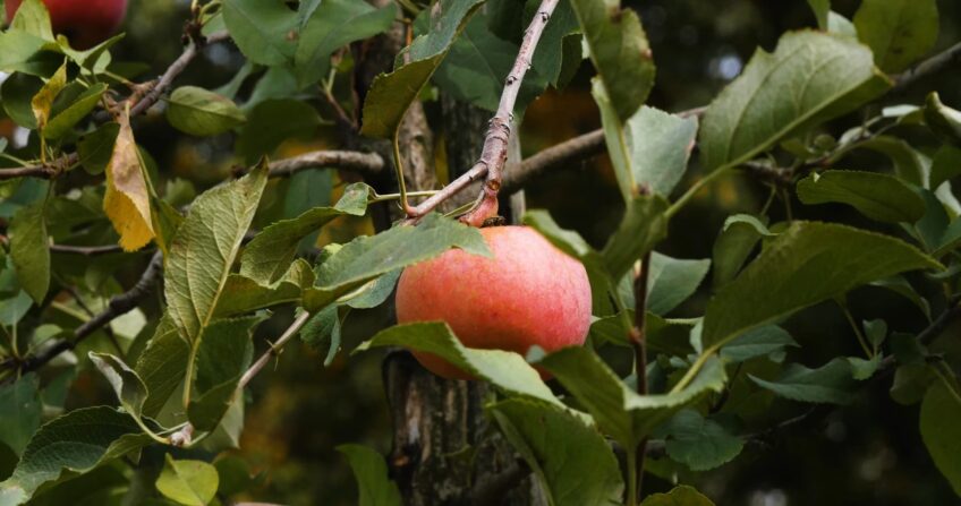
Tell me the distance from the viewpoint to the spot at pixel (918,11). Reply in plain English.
0.892 m.
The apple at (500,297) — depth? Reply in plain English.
I'd estimate 0.709 m.
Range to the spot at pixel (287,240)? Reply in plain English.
Looks like 0.712 m.
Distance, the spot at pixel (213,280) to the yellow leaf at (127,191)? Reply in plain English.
Looks like 0.196 m.
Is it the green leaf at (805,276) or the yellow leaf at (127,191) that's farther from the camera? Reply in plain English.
The yellow leaf lies farther out.
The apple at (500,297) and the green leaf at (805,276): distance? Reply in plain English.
Estimated: 0.136 m.
